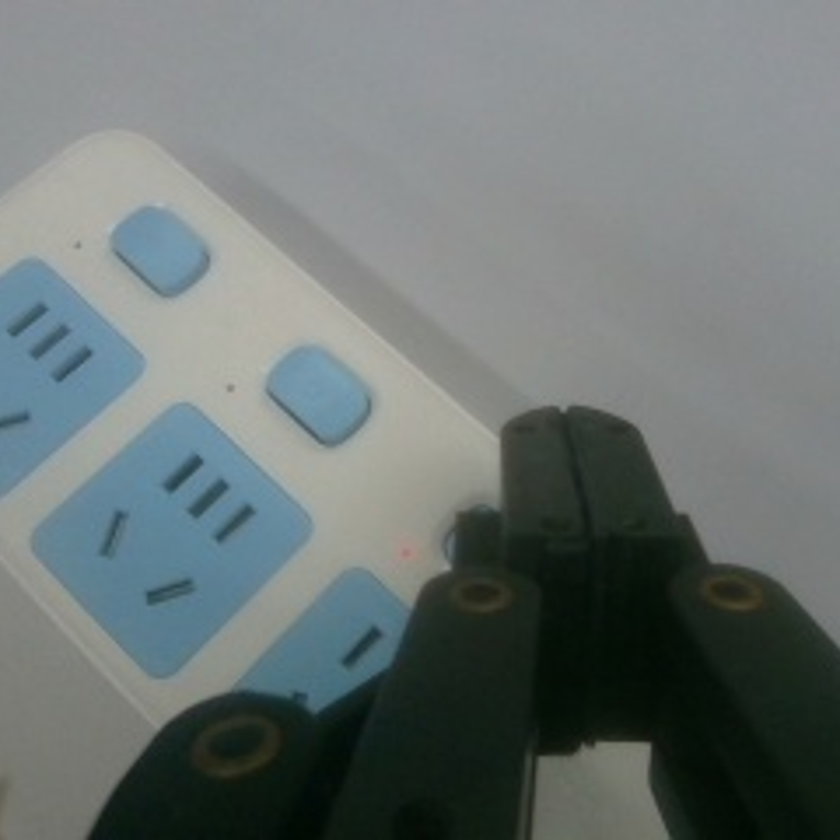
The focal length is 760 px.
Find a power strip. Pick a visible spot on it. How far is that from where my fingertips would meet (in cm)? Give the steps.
Where the fingertips would meet: pixel (556, 464), depth ≈ 11.2 cm
Power strip: pixel (211, 467), depth ≈ 12.8 cm
Ahead = object depth - fingertip depth = 12.8 - 11.2 = 1.6 cm
Right of the fingertips ≈ -5.7 cm
Down from the fingertips ≈ 0.1 cm
Straight-line distance = sqrt(ahead^2 + right^2 + down^2) = sqrt(1.6^2 + (-5.7)^2 + 0.1^2) = 5.9 cm
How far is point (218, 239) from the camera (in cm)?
14.2
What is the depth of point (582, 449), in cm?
10.2
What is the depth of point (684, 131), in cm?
19.0
